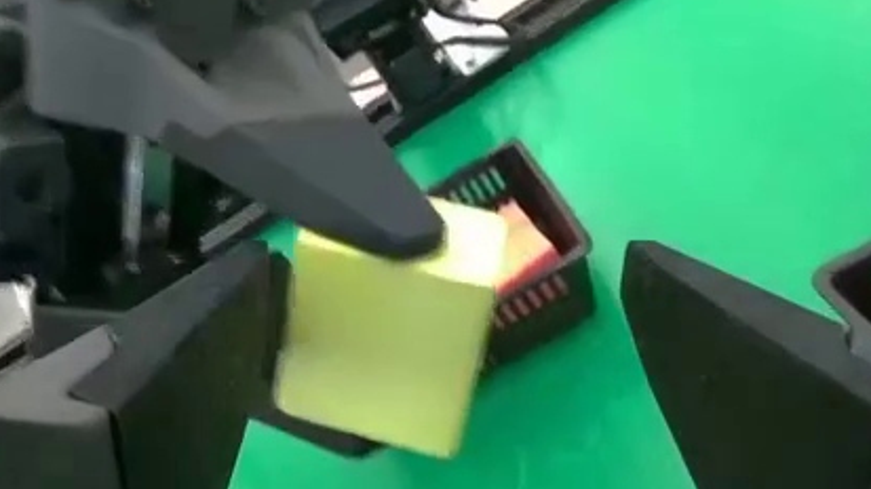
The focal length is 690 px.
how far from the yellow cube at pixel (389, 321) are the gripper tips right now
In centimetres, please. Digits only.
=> 1.6
